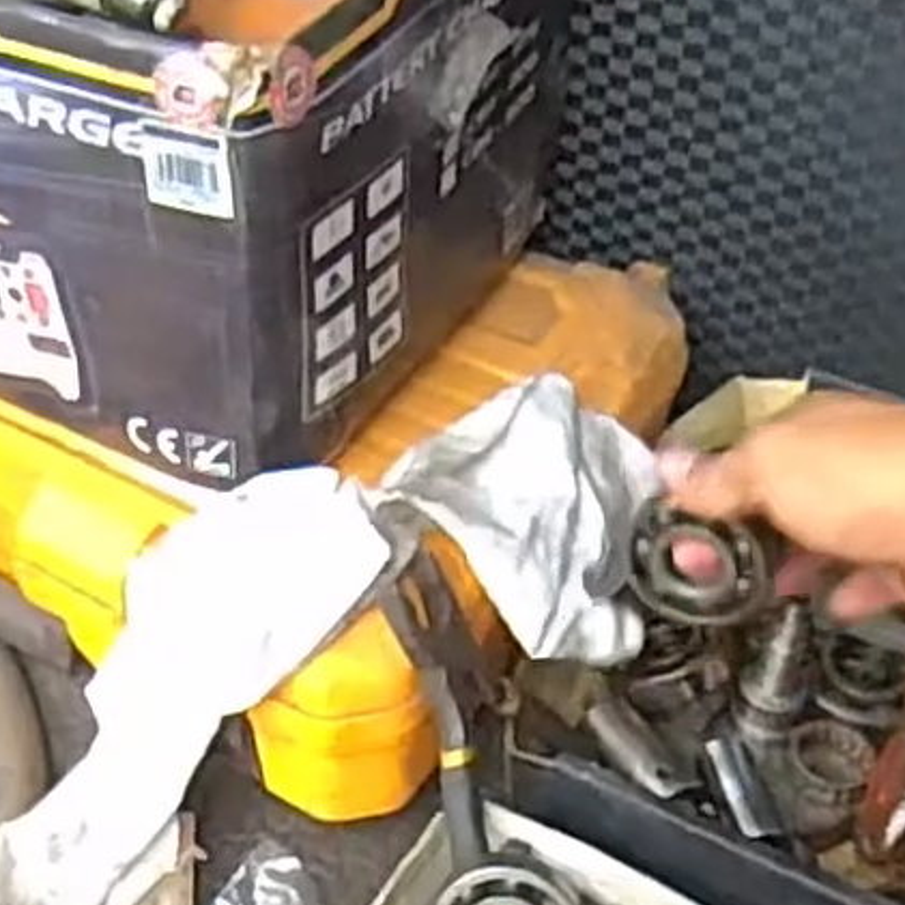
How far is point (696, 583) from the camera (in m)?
0.521
